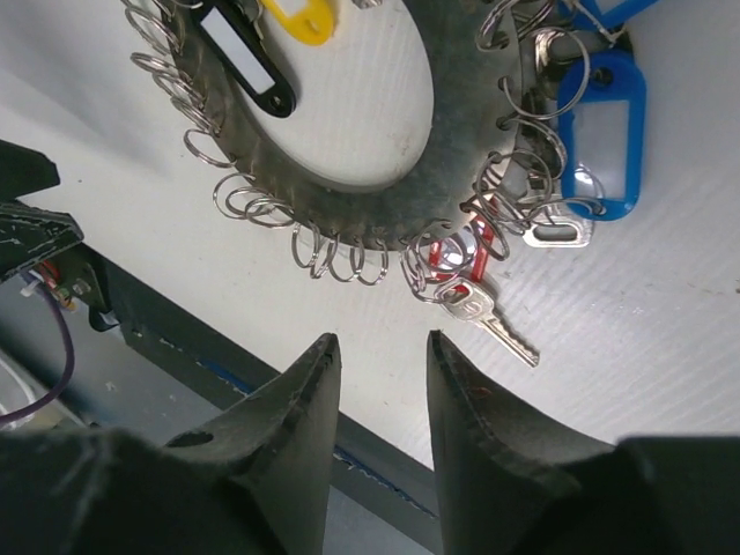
Query: Sweeping the yellow tag located at (316, 31) farther from the blue tag located at (601, 172): fingers go on which side of the yellow tag located at (316, 31), left or right, in the camera view?
Result: Right.
Query: Someone told to hand over the right one of the yellow tag located at (316, 31) and the blue tag located at (601, 172), as seen in this photo, gives the yellow tag located at (316, 31). Was that wrong?
Result: Yes.
